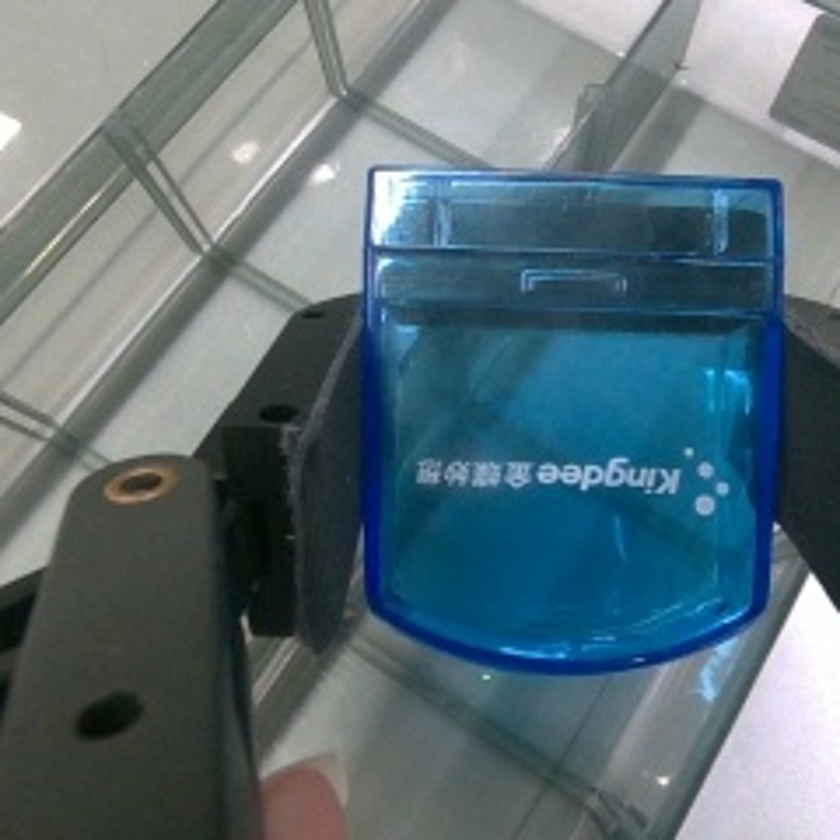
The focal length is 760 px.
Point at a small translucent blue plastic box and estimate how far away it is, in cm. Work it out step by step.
Location: (572, 292)
Edge pixels: (563, 670), (576, 177)
Apparent size = √((576 - 563)² + (670 - 177)²) = 493 px
Physical size ≈ 6.2 cm
Distance from the camera = focal length · physical size / apparent size = 760 · 6.2 / 493 = 9.6 cm
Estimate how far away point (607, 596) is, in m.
0.092
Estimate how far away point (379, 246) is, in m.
0.098
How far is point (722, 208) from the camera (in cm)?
9.8
